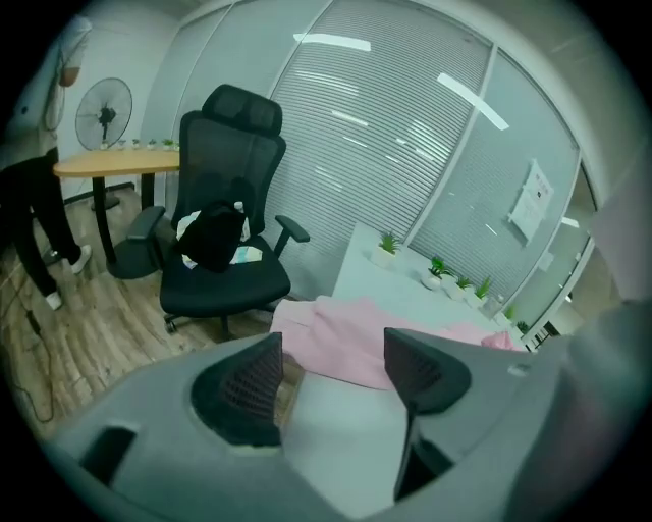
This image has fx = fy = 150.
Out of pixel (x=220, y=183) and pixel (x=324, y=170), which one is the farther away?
pixel (x=324, y=170)
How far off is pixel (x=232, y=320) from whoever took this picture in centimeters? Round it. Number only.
77
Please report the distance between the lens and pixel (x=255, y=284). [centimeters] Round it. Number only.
55
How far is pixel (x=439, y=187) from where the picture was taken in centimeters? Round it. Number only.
67
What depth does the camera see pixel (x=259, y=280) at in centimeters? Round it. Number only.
58
